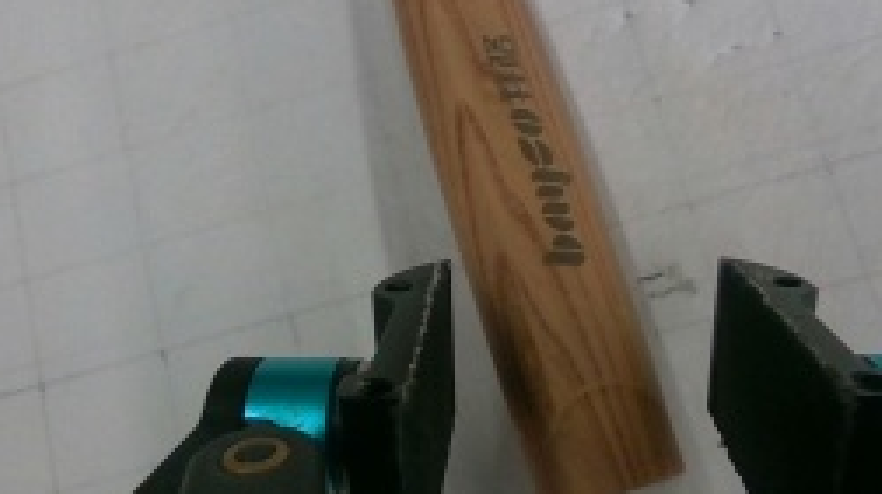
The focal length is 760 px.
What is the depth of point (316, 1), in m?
0.140
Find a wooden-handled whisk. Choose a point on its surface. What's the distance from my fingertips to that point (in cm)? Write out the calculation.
Where the fingertips would meet: at (566, 338), depth: about 11.2 cm
Wooden-handled whisk: at (537, 204), depth: about 10.6 cm
Forward = object depth - fingertip depth = 10.6 - 11.2 = -0.6 cm
Right of the fingertips: about -0.5 cm
Down from the fingertips: about -1.9 cm
Straight-line distance = sqrt(forward^2 + right^2 + down^2) = sqrt((-0.6)^2 + (-0.5)^2 + (-1.9)^2) = 2.1 cm
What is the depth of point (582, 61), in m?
0.132
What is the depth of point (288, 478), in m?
0.061
